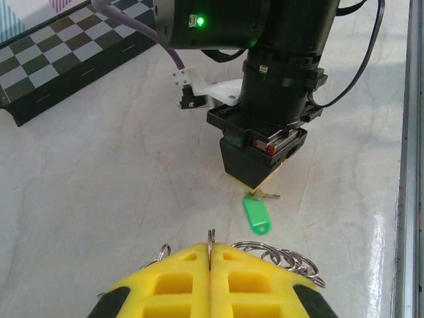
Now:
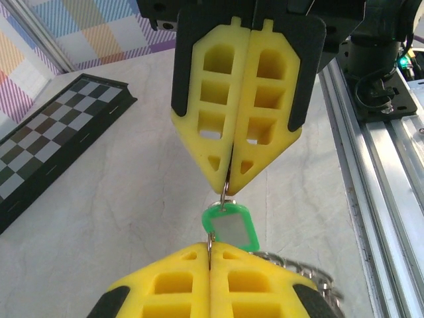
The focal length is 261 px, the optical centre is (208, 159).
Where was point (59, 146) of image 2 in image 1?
[100, 48]
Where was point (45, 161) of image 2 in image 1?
[83, 61]
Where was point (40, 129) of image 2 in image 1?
[82, 24]
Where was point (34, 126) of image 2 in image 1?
[76, 19]
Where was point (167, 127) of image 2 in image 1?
[219, 63]
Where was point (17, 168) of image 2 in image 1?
[53, 60]
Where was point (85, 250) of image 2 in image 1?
[107, 163]
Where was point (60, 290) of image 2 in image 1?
[77, 194]
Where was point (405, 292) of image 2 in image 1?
out of view
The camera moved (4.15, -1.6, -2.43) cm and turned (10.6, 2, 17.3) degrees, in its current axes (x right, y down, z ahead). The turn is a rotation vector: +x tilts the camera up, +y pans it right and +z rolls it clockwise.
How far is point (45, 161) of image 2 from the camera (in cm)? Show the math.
Match in image 1: (83, 61)
Lens distortion: small
Without the rotation = (83, 61) rotated by (-10.6, -2, -17.3) degrees = (61, 152)
Parallax in x = 61 − 45 = 16 px
Pixels from centre = 61 − 208 = -147 px
Depth = (focal length × move right − pixels from centre × move ahead) ÷ parallax = (261 × 4.15 − (-147) × (-2.43)) ÷ 16 = (1083.15 − 357.21) ÷ 16 = 725.94 ÷ 16 = 45.4 cm
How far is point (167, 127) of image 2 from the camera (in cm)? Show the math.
Match in image 1: (219, 63)
Lens distortion: small
Without the rotation = (219, 63) rotated by (-10.6, -2, -17.3) degrees = (189, 116)
Parallax in x = 189 − 167 = 22 px
Pixels from centre = 189 − 208 = -19 px
Depth = (focal length × move right − pixels from centre × move ahead) ÷ parallax = (261 × 4.15 − (-19) × (-2.43)) ÷ 22 = (1083.15 − 46.17) ÷ 22 = 1036.98 ÷ 22 = 47.1 cm
